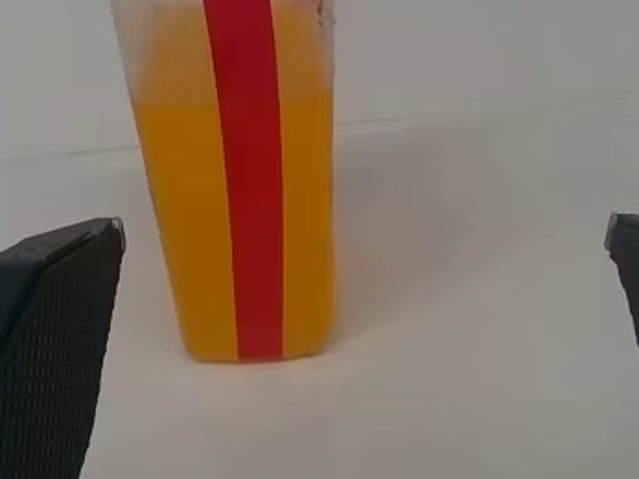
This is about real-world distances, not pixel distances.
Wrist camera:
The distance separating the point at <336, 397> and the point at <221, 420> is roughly 3.1 cm.
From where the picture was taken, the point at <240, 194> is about 16.3 cm away.
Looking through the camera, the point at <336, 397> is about 20.1 cm away.
